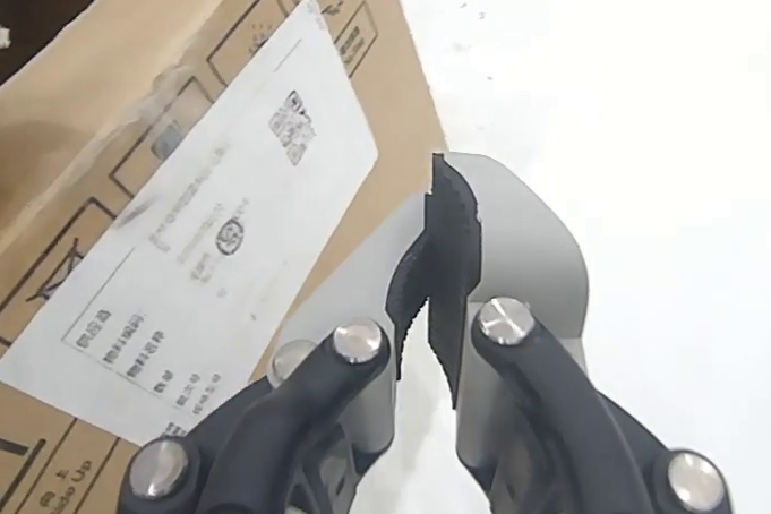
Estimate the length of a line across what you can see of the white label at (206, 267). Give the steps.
Real span ≈ 12.7 cm
Opposite edges: (79, 418), (353, 95)
Apparent span = √((353 - 79)² + (418 - 95)²) = 424 px
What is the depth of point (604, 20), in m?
0.34
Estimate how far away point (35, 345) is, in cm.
11.1
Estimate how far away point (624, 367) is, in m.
0.22
